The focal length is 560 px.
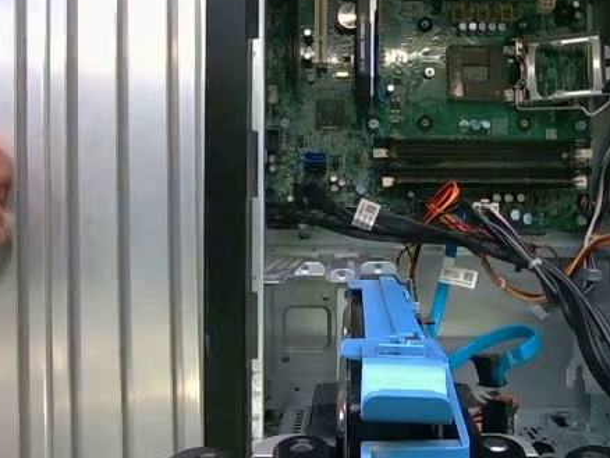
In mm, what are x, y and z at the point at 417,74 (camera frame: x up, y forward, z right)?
(116, 404, 84)

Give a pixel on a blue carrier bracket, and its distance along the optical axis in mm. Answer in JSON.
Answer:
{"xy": [399, 379], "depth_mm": 115}

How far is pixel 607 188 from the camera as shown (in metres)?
0.40

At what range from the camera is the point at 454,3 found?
15.73 inches

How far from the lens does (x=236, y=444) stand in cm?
26.3

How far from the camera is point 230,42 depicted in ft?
0.84

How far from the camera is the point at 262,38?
0.866ft

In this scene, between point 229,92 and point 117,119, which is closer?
point 229,92

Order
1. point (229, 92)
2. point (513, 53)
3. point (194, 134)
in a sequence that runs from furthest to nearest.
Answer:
point (194, 134), point (513, 53), point (229, 92)

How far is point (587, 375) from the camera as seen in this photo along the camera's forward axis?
359mm

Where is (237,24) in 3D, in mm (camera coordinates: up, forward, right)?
(95, 255, -31)

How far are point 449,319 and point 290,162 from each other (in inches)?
6.78

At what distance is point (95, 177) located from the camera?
44.3 centimetres

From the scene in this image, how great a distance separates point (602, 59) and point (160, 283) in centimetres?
36.8

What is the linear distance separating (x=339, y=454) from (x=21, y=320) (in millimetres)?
406

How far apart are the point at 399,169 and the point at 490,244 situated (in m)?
0.09

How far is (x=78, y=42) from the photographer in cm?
43.9

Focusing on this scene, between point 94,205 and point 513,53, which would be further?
point 94,205
